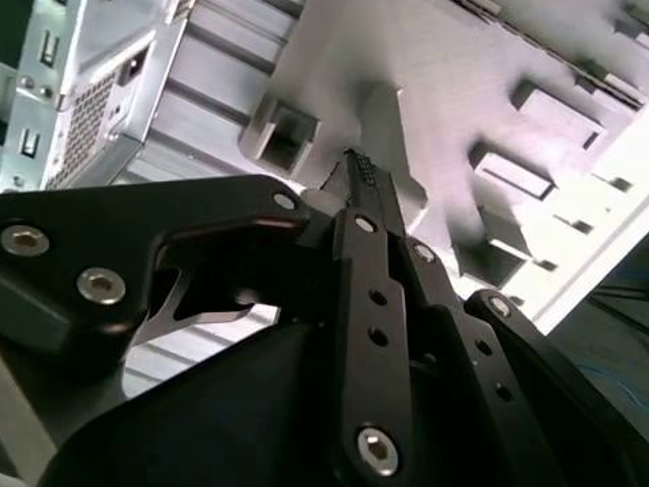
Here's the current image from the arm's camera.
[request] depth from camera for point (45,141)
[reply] 19.0 centimetres
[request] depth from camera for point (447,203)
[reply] 38.0 centimetres
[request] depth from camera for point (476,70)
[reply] 32.7 centimetres
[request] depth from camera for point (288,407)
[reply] 7.6 centimetres
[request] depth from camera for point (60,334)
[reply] 7.0 centimetres
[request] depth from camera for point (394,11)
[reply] 31.2 centimetres
